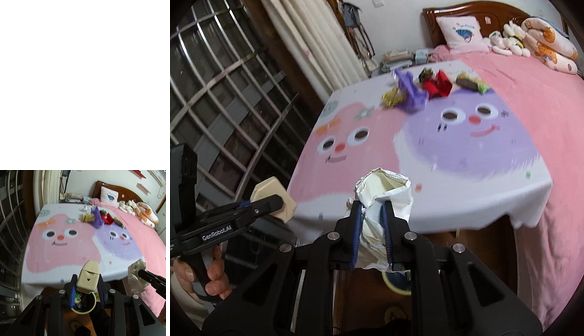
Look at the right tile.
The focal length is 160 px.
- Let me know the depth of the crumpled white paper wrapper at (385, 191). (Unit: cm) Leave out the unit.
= 12.1
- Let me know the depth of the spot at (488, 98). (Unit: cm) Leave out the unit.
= 36.3
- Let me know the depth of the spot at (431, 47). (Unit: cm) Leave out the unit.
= 125.6
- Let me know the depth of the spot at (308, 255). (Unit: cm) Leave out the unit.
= 6.5
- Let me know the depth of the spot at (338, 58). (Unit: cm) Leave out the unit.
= 84.0
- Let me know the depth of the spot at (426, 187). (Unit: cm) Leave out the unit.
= 29.1
